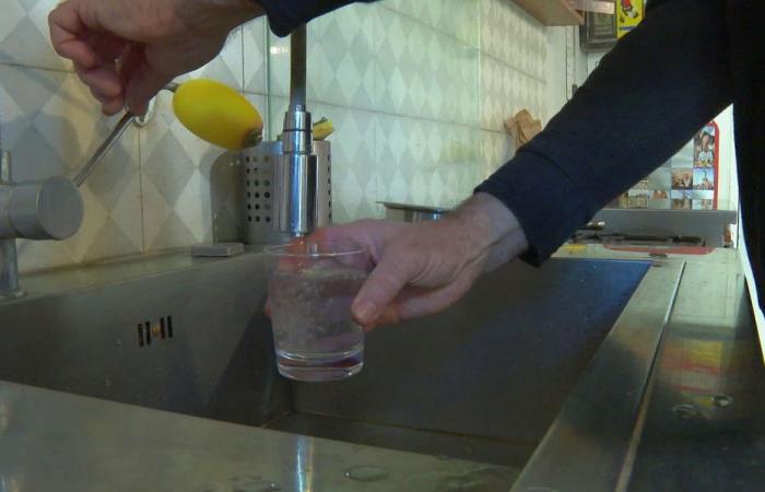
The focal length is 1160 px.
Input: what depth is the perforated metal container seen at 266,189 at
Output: 130.5 cm.
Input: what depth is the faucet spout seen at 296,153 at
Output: 86.1 cm.
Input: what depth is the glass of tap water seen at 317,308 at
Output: 81.1 cm.
